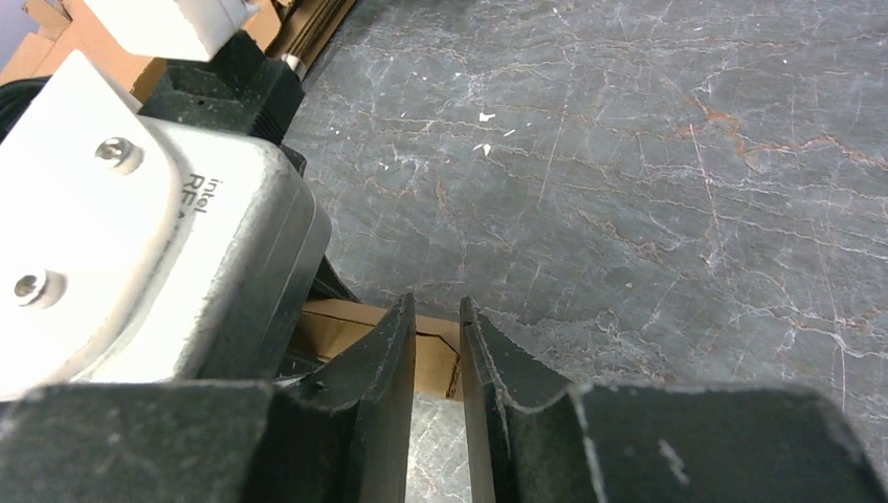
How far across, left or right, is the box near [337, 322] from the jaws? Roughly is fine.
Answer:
Just about 41 mm left.
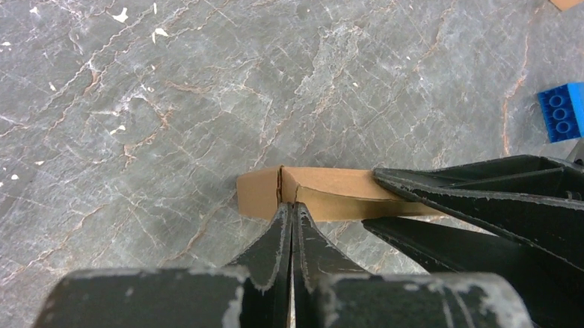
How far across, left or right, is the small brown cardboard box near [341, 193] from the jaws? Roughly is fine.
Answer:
Just about 23 mm right.
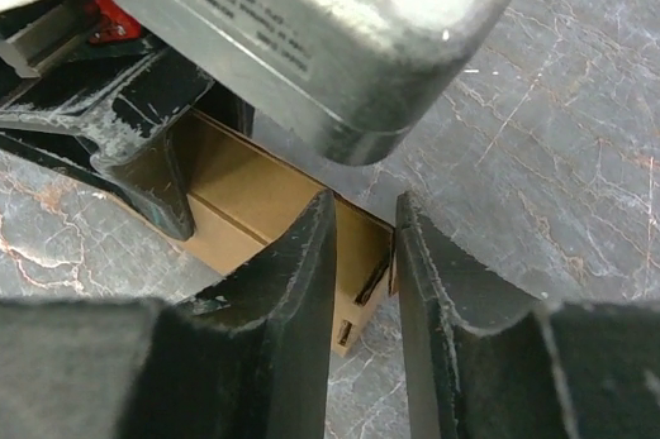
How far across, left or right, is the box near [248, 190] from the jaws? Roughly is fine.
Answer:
Just about 35 mm left.
